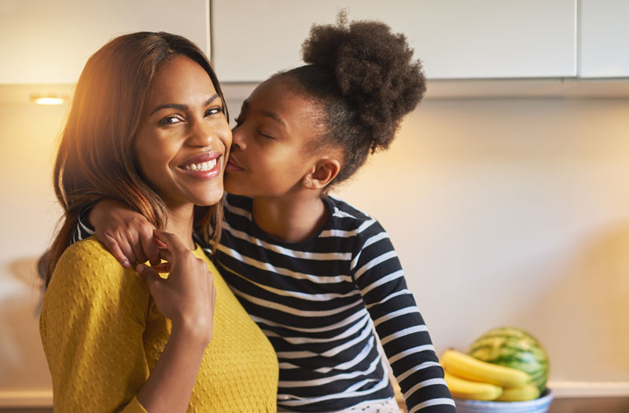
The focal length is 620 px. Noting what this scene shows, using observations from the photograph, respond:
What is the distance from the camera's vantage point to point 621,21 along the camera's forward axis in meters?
1.18

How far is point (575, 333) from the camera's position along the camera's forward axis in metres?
1.61

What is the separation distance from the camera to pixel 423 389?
93 cm

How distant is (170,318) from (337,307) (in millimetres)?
395

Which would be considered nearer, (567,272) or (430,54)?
(430,54)

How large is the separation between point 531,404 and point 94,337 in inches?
40.1

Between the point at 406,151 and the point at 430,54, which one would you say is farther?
the point at 406,151

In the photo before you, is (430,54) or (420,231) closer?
(430,54)

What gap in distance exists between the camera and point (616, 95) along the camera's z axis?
1.50 m

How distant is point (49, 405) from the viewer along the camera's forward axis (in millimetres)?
1554

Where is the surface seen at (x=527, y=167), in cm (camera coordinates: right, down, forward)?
(54, -10, 158)

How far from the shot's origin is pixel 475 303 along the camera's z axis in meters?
1.60

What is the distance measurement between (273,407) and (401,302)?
0.26m

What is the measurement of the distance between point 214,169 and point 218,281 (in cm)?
21

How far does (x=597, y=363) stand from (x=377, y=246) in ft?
3.00

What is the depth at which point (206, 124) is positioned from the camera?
87 centimetres

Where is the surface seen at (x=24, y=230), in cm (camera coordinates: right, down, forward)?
(-73, 6, 157)

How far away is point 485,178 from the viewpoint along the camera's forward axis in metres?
1.59

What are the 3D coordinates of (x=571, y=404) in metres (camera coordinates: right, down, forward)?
(0.66, 0.51, 1.59)

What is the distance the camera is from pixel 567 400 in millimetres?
1596

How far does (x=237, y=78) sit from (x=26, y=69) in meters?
0.40
